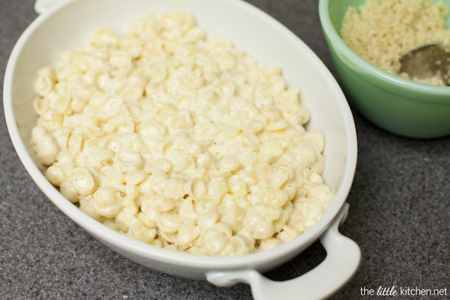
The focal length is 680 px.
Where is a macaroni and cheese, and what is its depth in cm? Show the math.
Location: (179, 140)
Endpoints: (37, 79), (328, 201)
Apparent size = sqrt((328 - 37)^2 + (201 - 79)^2) = 316 px
Actual size ≈ 21.0 cm
Depth = focal length * actual size / apparent size = 680 * 21.0 / 316 = 45.2 cm
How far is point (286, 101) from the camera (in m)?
0.487
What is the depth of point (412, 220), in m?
0.494
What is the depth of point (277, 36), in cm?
49.9
